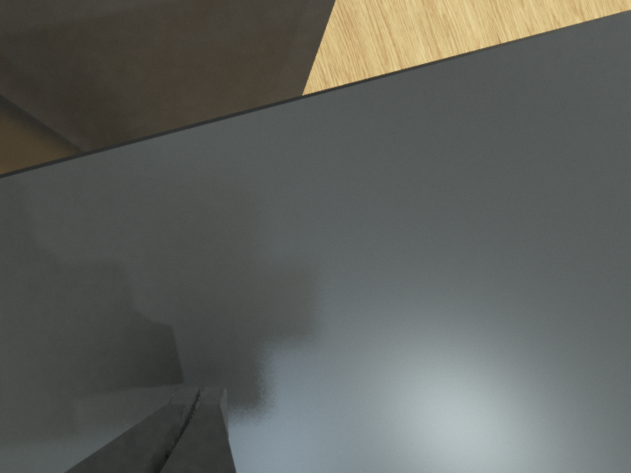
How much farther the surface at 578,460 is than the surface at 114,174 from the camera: 2.3 cm.
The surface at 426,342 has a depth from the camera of 14.2 cm.
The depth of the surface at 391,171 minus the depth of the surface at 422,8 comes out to -101.2 cm.
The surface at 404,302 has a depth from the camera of 14.1 cm.
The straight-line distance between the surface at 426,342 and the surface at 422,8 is 126.1 cm.
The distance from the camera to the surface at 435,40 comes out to 115.6 cm.
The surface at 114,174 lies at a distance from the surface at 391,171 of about 9.3 cm.
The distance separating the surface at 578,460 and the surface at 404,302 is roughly 9.1 cm.
